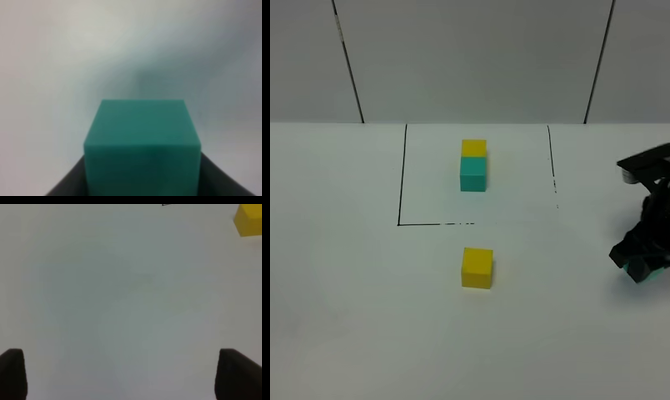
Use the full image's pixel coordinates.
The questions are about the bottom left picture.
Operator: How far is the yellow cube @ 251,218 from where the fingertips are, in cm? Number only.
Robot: 42.6
